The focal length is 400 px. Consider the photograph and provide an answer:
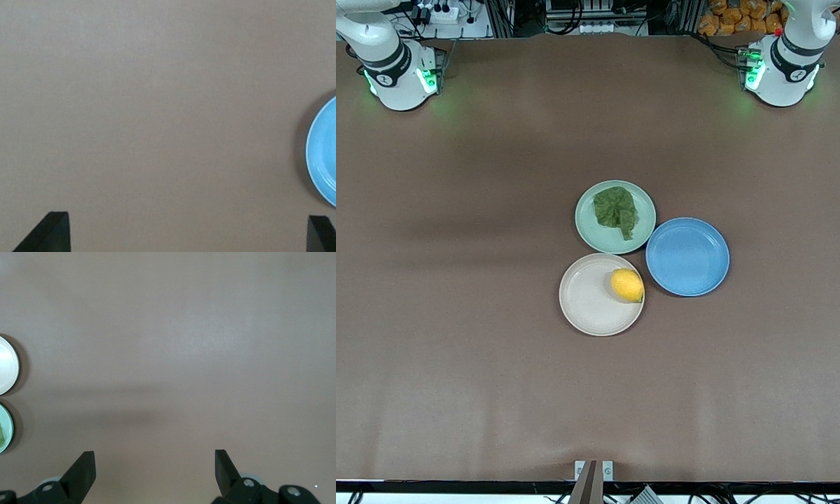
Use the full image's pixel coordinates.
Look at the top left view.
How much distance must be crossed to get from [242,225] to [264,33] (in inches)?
11.78

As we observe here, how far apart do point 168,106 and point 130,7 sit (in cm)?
16.2

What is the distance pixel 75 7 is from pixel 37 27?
6.8cm

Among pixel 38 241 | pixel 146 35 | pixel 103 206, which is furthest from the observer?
pixel 103 206

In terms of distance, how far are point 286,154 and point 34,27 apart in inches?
17.14

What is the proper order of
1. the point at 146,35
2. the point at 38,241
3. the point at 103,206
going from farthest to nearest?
the point at 103,206 → the point at 146,35 → the point at 38,241

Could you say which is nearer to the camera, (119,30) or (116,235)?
(119,30)

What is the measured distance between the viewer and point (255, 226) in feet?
2.09

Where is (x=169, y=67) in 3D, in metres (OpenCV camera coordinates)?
(0.002, -0.091, 0.617)

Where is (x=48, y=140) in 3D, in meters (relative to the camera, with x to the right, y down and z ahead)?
(-0.185, 0.022, 0.661)

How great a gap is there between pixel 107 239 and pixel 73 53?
11.66 inches

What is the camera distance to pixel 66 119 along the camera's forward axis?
2.138 ft

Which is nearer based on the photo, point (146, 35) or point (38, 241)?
point (38, 241)

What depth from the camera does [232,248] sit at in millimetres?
648

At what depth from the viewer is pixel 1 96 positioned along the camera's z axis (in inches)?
25.98

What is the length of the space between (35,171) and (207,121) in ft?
0.93

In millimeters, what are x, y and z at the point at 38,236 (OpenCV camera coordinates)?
(-41, 35, 138)

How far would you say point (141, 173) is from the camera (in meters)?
0.65

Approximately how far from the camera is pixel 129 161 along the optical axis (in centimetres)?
64.9

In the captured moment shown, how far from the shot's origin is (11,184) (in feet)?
2.23

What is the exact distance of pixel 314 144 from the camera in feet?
1.94

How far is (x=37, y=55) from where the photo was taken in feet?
2.11
